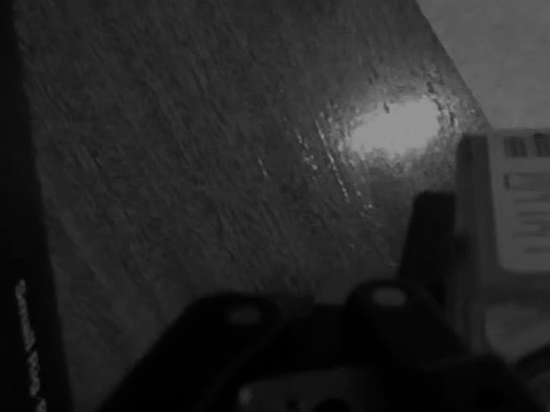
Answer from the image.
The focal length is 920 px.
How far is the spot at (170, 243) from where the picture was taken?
354 mm
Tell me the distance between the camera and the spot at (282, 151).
331 mm
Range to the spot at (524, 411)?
92 mm
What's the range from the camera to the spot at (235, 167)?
336 mm
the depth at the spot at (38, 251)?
349 mm
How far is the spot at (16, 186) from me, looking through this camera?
327 mm
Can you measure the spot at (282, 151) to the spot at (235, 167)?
18 mm
